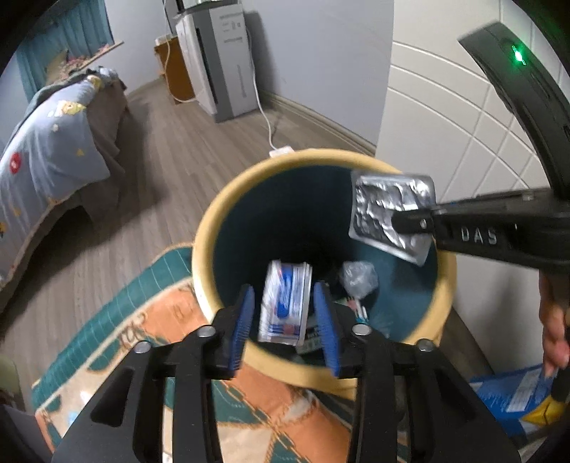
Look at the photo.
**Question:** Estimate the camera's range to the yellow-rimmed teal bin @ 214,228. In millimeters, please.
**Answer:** about 214 millimeters

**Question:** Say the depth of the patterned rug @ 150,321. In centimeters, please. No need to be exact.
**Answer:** about 18 centimeters

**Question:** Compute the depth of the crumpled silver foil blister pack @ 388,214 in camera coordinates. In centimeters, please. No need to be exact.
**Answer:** about 16 centimeters

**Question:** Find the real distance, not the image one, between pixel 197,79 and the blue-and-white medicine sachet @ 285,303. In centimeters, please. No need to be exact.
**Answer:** about 113 centimeters

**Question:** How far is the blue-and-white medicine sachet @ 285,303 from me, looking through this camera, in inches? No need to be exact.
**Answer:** about 4 inches

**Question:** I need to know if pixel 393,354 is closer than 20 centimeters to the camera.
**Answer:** yes

